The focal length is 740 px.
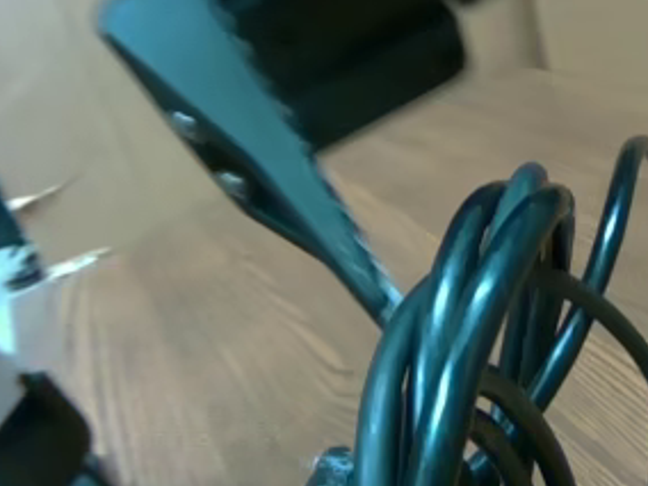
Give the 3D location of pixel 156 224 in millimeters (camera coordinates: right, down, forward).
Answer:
(-215, -25, 1002)

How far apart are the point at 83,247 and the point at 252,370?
0.408m

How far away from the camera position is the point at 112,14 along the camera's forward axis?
143mm

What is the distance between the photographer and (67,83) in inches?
35.73

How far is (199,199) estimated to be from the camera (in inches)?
39.82

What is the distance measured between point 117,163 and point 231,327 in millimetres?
330

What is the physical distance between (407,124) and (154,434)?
609mm

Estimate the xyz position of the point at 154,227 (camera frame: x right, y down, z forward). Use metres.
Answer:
(-0.218, -0.022, 1.002)

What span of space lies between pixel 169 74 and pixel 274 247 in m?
0.720

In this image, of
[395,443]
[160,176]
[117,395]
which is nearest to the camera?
[395,443]

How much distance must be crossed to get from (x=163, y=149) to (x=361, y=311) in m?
0.410

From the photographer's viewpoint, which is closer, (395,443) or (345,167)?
(395,443)

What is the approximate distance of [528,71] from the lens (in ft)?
3.642

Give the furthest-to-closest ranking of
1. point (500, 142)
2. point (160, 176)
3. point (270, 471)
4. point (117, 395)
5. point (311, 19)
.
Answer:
1. point (160, 176)
2. point (500, 142)
3. point (117, 395)
4. point (270, 471)
5. point (311, 19)

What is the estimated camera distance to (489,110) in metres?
1.024

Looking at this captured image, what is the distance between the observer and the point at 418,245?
2.501ft

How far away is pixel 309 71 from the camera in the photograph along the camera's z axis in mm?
180

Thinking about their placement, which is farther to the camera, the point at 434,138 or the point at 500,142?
the point at 434,138

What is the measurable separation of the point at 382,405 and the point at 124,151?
0.923m

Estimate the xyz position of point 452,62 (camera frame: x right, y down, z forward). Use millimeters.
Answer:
(33, -45, 182)

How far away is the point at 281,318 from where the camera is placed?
72.3 centimetres

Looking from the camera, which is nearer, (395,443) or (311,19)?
(395,443)

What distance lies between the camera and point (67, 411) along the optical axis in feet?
1.455
